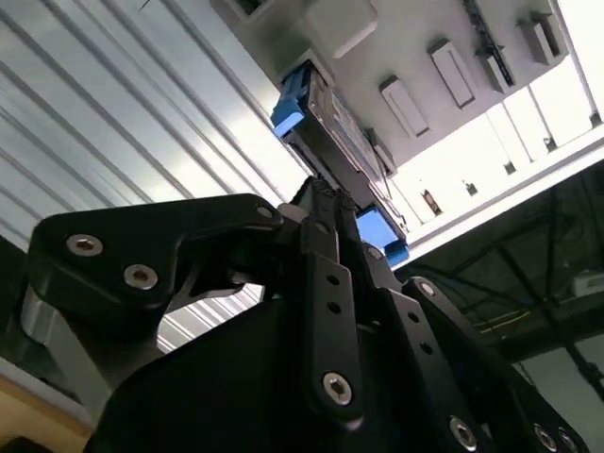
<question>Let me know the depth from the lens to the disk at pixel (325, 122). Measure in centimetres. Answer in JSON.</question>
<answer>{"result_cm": 19.7}</answer>
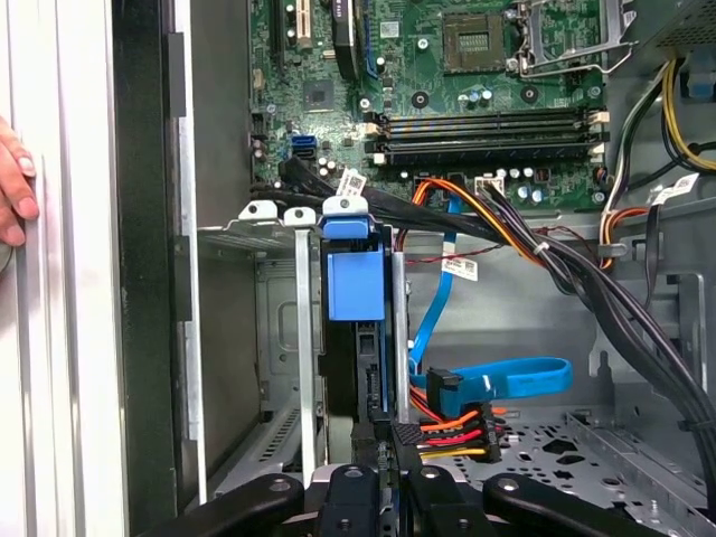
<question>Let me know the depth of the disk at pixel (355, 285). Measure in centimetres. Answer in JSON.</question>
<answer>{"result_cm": 17.1}</answer>
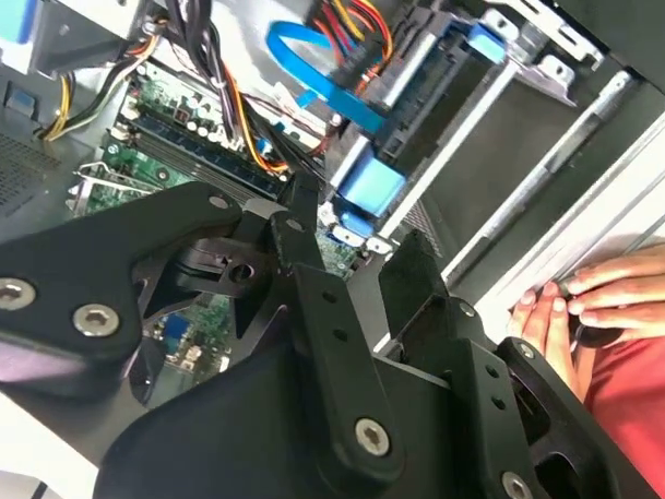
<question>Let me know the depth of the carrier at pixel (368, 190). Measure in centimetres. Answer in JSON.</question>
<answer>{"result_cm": 22.8}</answer>
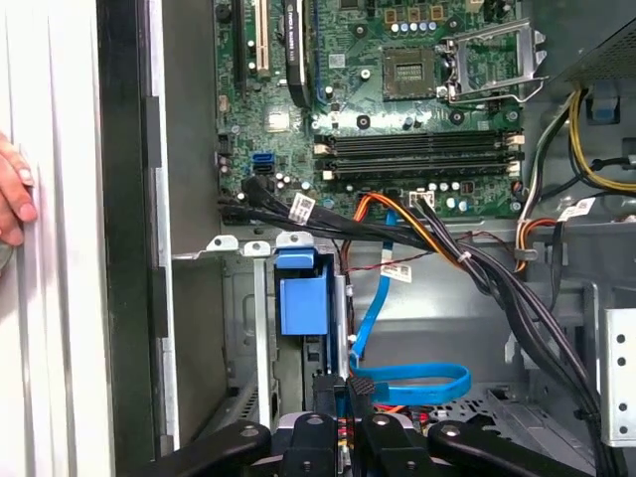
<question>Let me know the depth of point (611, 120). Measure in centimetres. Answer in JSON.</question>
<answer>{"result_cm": 31.8}</answer>
